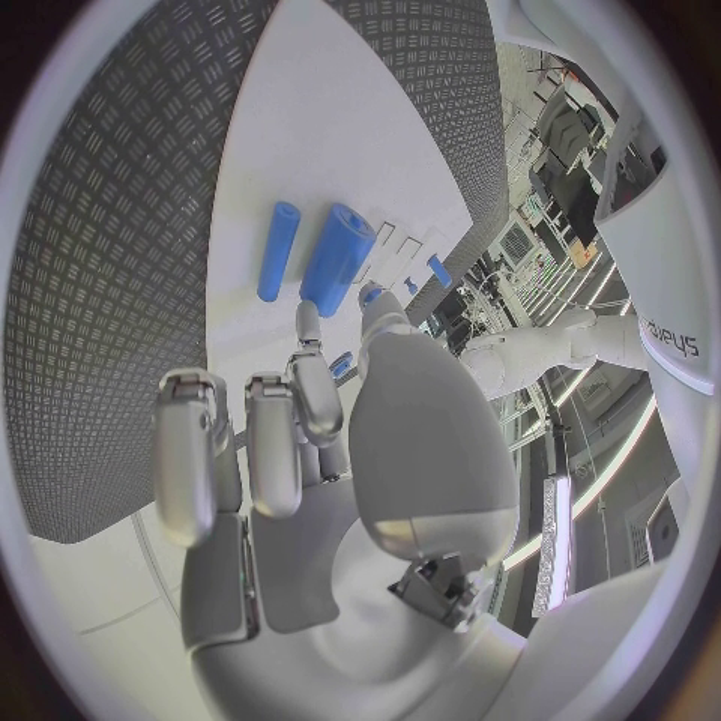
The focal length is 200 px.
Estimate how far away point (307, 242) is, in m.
0.125
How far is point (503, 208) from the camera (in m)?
0.363
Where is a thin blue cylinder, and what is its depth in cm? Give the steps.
Location: (277, 250)
Opposite edges: (267, 301), (289, 203)
Span in pixels = sqrt((289 - 267)^2 + (301 - 203)^2) = 100 px
Real span: about 4.9 cm
Depth = focal length * real span / span in pixels = 200 * 4.9 / 100 = 9.8 cm
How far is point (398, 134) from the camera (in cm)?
9.8
